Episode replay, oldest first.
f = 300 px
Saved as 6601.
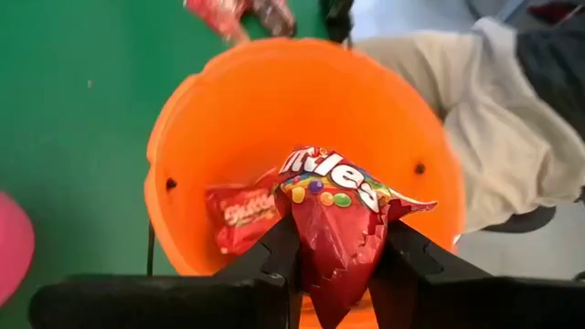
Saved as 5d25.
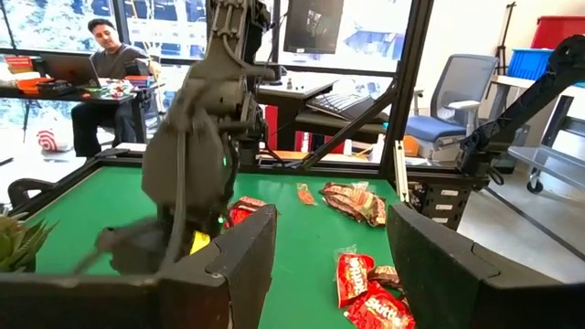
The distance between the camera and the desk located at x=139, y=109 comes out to 2019 millimeters.
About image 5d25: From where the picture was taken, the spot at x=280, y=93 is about 1044 millimeters away.
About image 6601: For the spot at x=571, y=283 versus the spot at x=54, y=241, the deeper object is the spot at x=54, y=241.
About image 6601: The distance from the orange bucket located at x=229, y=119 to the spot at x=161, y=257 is 130 millimeters.
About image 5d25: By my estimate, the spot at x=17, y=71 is 1837 millimeters from the camera.
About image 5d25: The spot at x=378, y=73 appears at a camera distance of 3445 millimeters.
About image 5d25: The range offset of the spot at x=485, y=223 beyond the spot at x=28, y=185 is 1628 millimeters.
